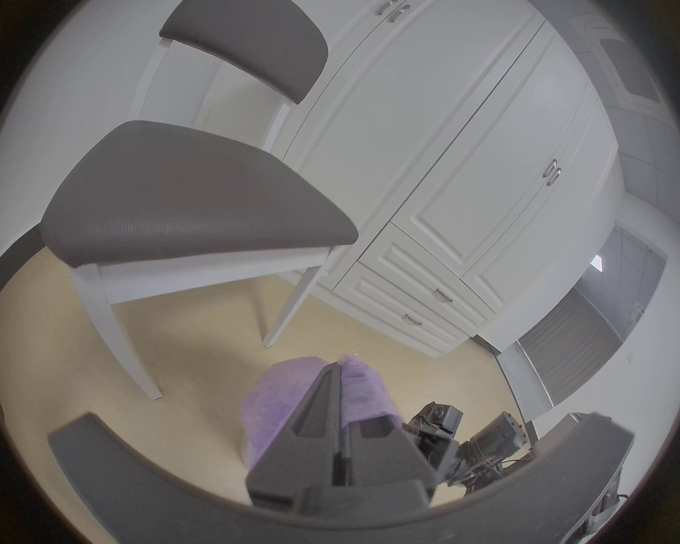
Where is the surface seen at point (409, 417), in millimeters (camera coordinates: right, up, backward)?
(273, -568, -576)

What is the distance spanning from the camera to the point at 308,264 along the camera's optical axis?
307mm

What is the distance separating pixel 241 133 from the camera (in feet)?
1.521

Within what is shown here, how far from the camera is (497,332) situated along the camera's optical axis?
157.8 centimetres

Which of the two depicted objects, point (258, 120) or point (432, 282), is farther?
point (432, 282)

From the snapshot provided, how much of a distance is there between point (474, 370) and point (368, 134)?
1.738m

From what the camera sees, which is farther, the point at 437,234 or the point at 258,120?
the point at 437,234

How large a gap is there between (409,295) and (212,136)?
81.3 cm

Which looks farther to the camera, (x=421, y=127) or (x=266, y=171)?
(x=421, y=127)

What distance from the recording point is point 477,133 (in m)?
0.399

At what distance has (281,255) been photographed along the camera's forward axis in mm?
240

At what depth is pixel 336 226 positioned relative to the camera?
0.856 feet

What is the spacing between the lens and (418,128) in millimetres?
428

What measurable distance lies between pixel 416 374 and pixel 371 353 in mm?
289

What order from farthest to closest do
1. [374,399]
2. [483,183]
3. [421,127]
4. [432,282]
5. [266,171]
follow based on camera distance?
[432,282], [483,183], [421,127], [266,171], [374,399]

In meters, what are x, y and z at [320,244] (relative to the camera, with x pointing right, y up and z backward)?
(-0.025, 0.037, -0.238)

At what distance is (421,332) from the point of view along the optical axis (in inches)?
33.64

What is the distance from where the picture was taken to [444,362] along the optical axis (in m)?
1.016

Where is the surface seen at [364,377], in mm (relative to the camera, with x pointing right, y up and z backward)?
(11, -46, -74)

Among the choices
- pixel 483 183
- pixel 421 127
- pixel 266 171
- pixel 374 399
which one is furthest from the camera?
pixel 483 183

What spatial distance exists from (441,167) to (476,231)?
10.71 inches

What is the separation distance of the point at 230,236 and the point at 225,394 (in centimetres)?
43.4

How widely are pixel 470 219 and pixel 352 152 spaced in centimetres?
46.5
